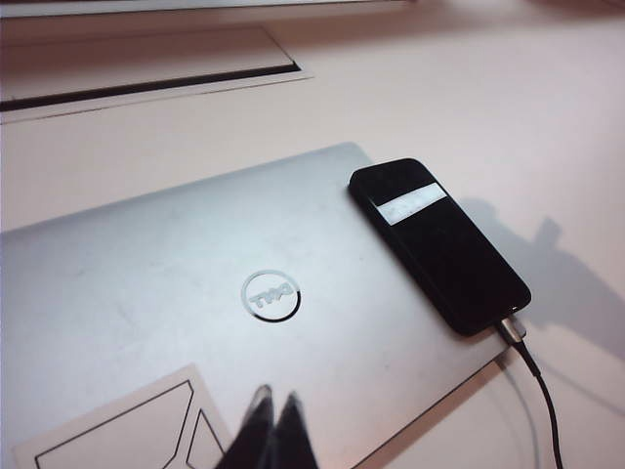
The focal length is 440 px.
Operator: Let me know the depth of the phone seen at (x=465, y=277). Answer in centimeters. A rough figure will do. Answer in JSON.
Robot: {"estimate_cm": 34}
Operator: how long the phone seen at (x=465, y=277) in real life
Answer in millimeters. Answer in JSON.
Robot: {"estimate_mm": 161}
